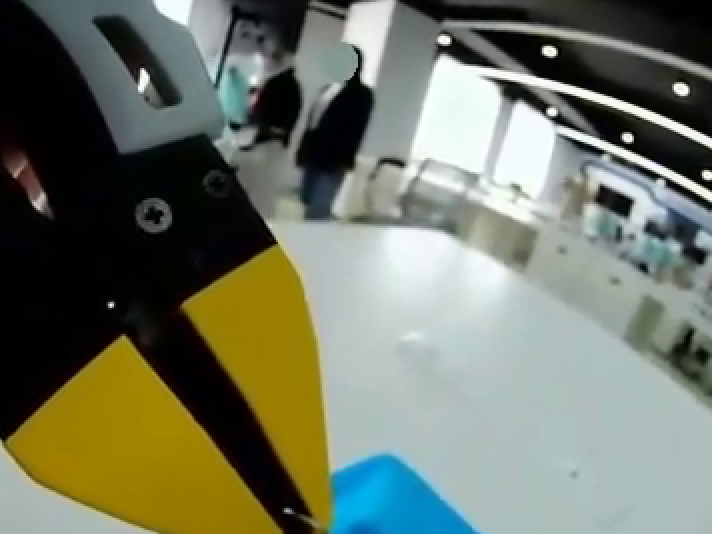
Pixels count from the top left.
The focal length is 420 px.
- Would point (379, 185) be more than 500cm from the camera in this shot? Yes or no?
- no
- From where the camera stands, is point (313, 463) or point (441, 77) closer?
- point (313, 463)
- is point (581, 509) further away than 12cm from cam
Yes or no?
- yes
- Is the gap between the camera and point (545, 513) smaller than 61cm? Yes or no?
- yes
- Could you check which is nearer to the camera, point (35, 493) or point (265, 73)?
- point (35, 493)
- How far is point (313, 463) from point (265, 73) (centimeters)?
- 228.9cm
